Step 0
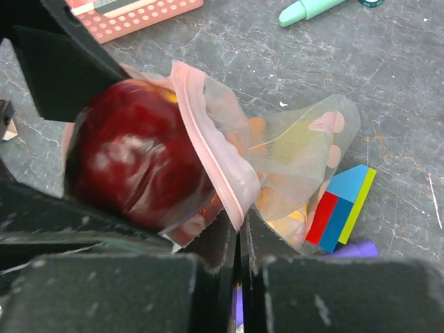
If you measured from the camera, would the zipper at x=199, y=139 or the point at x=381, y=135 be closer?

The zipper at x=199, y=139.

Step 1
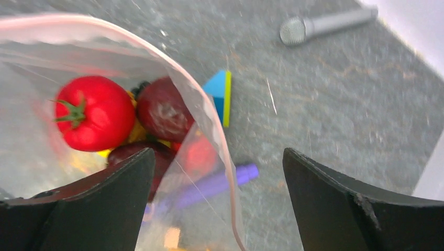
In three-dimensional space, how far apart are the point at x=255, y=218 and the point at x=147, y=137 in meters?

Roughly 0.246 meters.

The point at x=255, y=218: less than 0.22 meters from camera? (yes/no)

No.

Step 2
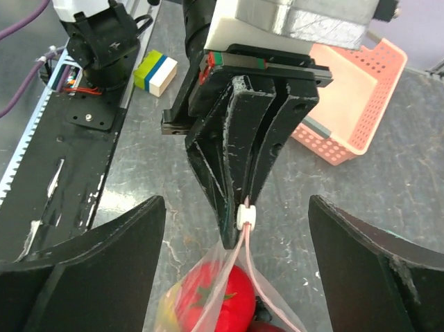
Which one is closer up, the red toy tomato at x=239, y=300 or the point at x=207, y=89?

The point at x=207, y=89.

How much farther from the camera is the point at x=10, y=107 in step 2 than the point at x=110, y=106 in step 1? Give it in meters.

0.228 meters.

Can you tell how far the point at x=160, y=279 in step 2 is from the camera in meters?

Roughly 0.425 meters.

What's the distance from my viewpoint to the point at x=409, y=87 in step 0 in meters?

Roughly 0.386 meters.

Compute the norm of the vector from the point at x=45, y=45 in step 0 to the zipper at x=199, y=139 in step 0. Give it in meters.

Roughly 0.087 meters.

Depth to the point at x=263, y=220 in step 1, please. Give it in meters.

Roughly 0.406 meters.

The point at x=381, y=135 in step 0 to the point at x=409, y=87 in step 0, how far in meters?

Roughly 0.078 meters.

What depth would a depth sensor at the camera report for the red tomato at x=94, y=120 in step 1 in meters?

Roughly 0.218 meters.

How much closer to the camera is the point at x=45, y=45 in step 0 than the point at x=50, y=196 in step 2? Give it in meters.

0.294 meters.

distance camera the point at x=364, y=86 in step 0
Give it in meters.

Roughly 0.397 meters.

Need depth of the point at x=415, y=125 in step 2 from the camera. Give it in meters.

Roughly 0.634 meters.

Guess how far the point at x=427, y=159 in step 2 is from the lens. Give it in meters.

Roughly 0.605 meters.

